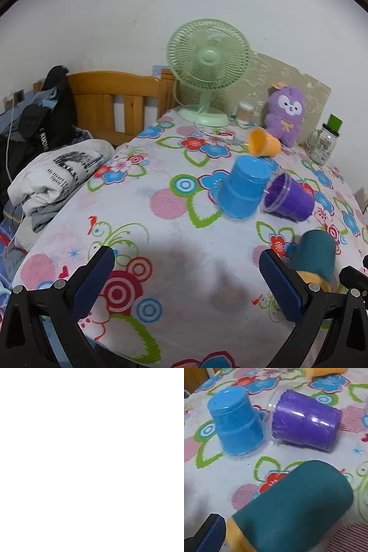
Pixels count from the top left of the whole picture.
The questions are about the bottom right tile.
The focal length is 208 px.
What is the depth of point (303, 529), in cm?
15.4
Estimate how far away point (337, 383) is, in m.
0.37
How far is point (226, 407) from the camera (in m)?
0.23
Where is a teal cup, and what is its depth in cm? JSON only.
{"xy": [293, 513], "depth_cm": 15.5}
